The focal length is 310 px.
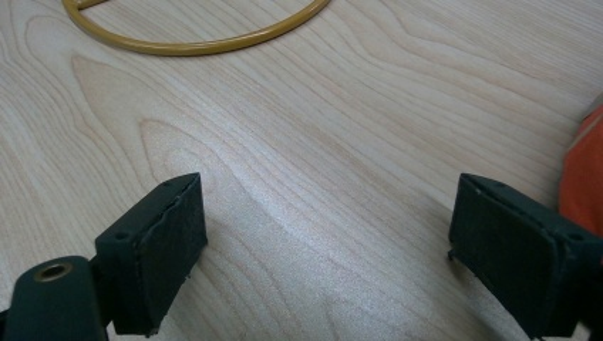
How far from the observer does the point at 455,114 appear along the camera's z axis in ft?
0.417

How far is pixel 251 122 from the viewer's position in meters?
0.127

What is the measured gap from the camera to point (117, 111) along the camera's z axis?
0.132 meters

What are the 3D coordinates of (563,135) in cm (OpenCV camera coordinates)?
(10.4, -1.4, 12.2)

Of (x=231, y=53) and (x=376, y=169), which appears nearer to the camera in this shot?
(x=376, y=169)

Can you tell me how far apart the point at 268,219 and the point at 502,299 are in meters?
0.070

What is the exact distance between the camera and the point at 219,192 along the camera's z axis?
0.113 meters

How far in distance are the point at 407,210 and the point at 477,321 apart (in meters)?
0.038

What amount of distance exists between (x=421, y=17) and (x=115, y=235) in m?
0.164

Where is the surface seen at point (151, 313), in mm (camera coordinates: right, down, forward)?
(-30, 29, 62)

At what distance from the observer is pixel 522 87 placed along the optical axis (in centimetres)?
13.4

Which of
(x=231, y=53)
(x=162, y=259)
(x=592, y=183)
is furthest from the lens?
(x=231, y=53)

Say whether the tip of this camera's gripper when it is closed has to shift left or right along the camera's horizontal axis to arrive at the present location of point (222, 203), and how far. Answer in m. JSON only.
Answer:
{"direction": "left", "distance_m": 0.037}

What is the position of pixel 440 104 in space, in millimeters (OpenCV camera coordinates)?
(59, -28, 130)

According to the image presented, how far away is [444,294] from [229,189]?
79 mm

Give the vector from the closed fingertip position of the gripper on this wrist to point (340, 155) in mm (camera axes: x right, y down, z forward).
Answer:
(6, -12, 7)

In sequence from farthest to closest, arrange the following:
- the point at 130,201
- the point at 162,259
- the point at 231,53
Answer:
the point at 231,53, the point at 130,201, the point at 162,259

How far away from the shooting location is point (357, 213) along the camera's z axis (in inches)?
4.24

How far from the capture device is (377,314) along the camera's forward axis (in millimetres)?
92

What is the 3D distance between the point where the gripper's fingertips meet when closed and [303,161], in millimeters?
14

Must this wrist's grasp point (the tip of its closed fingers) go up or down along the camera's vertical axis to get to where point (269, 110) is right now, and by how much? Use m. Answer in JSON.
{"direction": "up", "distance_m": 0.032}

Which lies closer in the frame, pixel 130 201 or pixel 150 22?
pixel 130 201

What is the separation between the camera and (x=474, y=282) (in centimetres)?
9.6

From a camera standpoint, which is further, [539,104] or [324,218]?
[539,104]

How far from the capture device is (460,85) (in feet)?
0.441

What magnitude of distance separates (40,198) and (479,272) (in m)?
0.146

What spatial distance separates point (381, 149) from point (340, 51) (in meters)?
0.056
